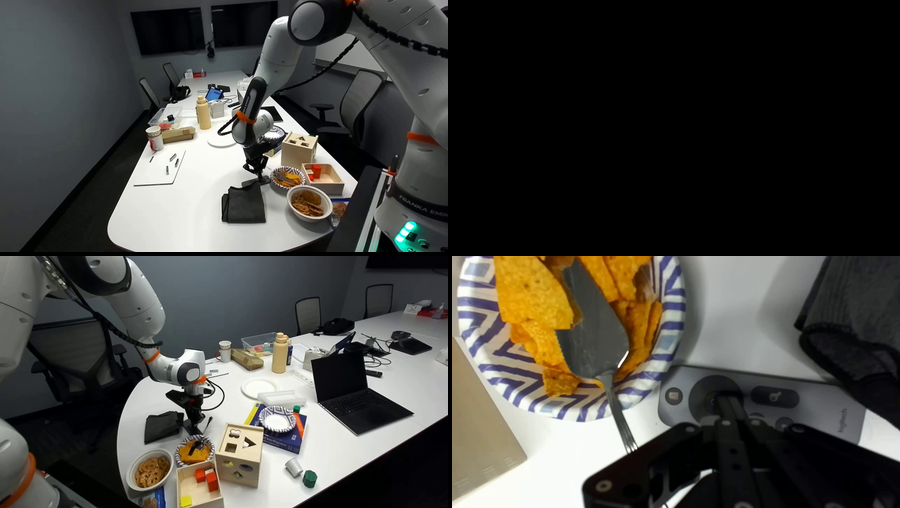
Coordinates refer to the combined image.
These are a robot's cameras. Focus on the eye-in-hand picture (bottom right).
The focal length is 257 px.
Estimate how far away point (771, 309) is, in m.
0.178
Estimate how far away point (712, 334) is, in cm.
18.5
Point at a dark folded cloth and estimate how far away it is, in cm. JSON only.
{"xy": [854, 302], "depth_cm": 12.8}
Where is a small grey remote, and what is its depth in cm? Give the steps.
Pixel: (819, 406)
Edge pixels: (659, 394), (865, 413)
Size in the image = √((865 - 659)² + (413 - 394)²) = 207 px
Actual size ≈ 14.1 cm
Depth = focal length × actual size / size in the image = 257 × 14.1 / 207 = 17.5 cm
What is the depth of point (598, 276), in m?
0.165
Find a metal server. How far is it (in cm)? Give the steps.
Pixel: (595, 336)
Edge pixels: (574, 374), (628, 340)
Size in the image = √((628 - 574)² + (374 - 340)²) = 64 px
Actual size ≈ 4.4 cm
Depth = focal length × actual size / size in the image = 257 × 4.4 / 64 = 17.7 cm
